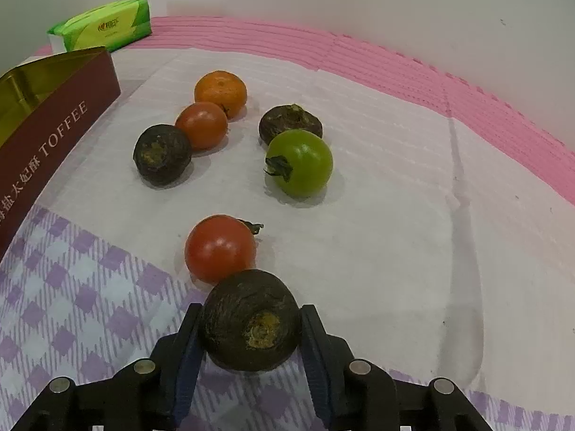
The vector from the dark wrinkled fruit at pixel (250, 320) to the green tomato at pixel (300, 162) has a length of 8.3 centimeters.
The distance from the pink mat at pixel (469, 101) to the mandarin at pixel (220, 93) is 30.3 centimeters.
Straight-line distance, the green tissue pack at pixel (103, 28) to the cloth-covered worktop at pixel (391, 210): 39.6 centimeters.
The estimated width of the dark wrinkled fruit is 3.8 centimeters.
